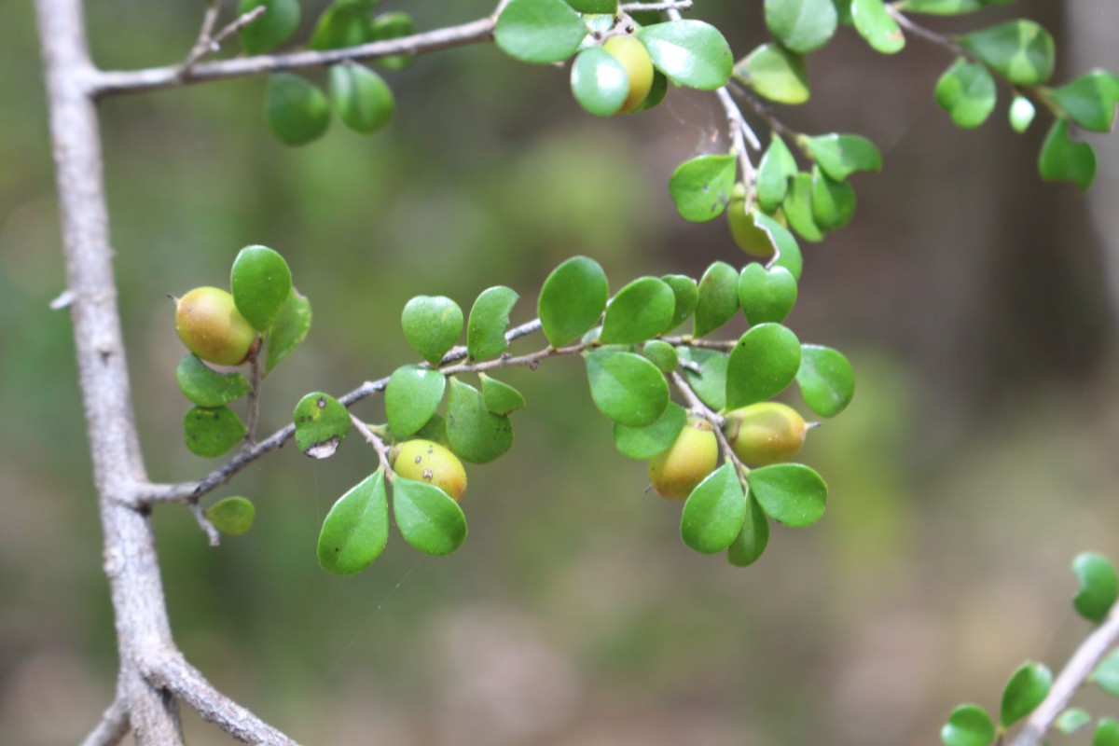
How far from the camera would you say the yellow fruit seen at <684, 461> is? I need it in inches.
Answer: 8.0 inches
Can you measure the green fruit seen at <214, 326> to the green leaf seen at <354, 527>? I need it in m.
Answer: 0.037 metres
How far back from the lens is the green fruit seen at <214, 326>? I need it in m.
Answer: 0.205 metres
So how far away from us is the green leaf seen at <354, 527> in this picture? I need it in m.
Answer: 0.199 metres
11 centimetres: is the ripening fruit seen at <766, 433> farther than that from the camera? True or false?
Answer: true
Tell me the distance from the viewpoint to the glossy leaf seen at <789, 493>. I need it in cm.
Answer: 20.3 centimetres
